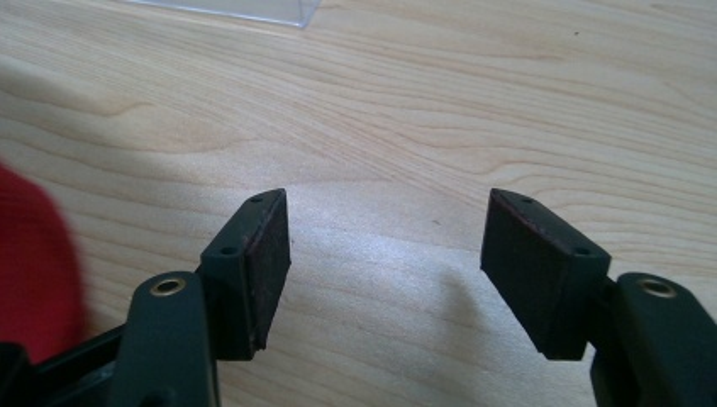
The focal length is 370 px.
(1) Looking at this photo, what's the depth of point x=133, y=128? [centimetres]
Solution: Looks like 15.3 centimetres.
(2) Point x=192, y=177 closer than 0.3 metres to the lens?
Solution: yes
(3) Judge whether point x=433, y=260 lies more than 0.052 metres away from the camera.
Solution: yes
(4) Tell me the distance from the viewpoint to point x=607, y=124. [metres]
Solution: It's about 0.156 metres away.
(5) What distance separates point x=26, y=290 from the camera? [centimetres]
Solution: Looks like 10.1 centimetres.
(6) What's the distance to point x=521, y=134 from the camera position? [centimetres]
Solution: Somewhere near 15.2 centimetres.
